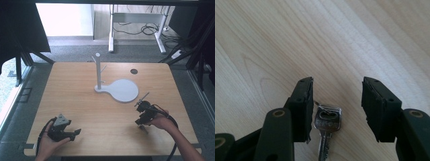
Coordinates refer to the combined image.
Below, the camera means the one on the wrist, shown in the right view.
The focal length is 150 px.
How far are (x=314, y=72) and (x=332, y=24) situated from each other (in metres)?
0.05

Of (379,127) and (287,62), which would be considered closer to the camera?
(379,127)

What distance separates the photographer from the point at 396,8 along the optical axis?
0.436 feet

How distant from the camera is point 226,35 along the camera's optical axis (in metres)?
0.15

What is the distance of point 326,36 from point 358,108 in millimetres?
75

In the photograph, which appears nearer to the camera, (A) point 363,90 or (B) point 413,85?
(A) point 363,90

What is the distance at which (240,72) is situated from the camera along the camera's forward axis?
0.490 ft

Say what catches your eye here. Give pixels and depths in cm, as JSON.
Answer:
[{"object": "small silver metal key", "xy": [327, 124], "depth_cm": 13.1}]

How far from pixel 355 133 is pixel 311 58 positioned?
85 mm

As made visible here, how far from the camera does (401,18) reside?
133mm

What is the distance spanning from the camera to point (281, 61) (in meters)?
0.14

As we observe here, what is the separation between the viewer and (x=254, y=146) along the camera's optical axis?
0.06m

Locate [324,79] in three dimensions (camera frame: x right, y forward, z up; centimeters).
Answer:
(0.2, 14.2, 0.1)

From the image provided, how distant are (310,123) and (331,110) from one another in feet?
0.15

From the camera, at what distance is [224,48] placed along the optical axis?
0.15 meters

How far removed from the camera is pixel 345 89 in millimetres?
140

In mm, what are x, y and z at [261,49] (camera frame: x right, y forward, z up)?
(-60, 146, 31)

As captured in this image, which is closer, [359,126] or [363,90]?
[363,90]
